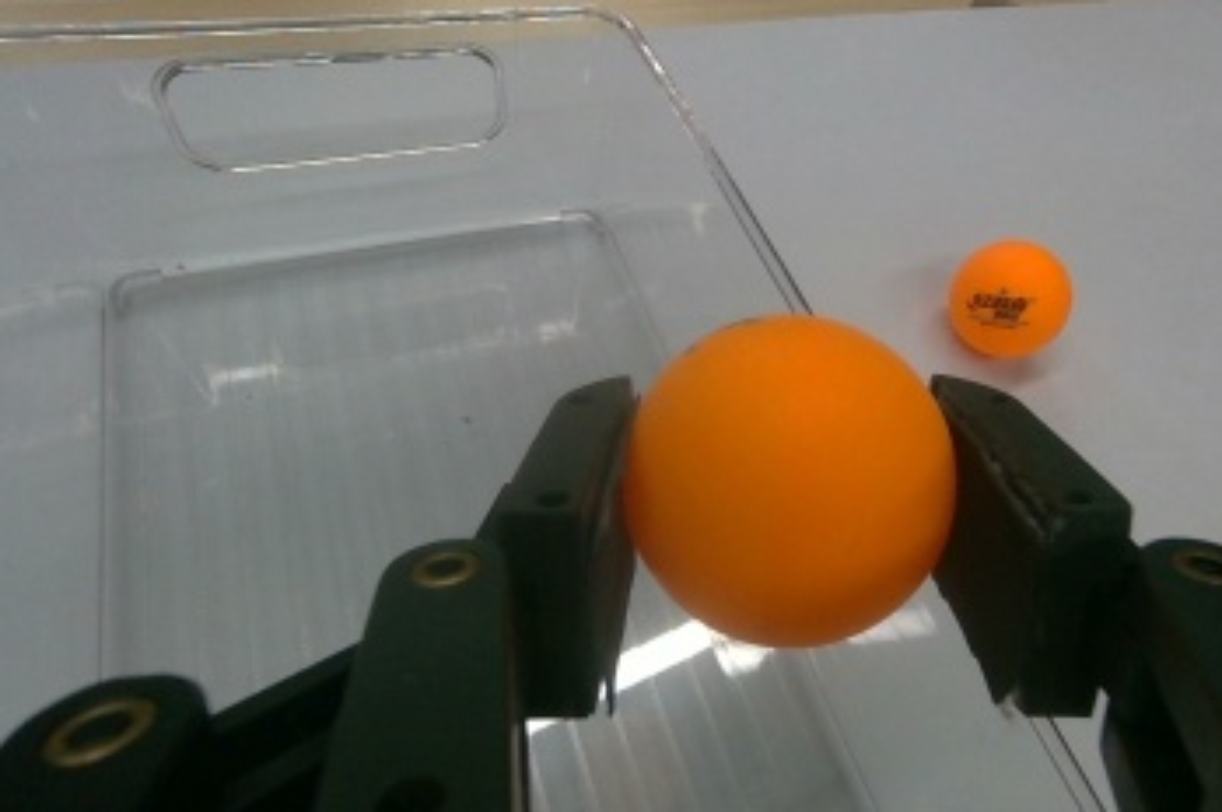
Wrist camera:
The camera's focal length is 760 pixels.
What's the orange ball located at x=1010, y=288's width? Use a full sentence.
The real width of the orange ball located at x=1010, y=288 is roughly 38 millimeters.
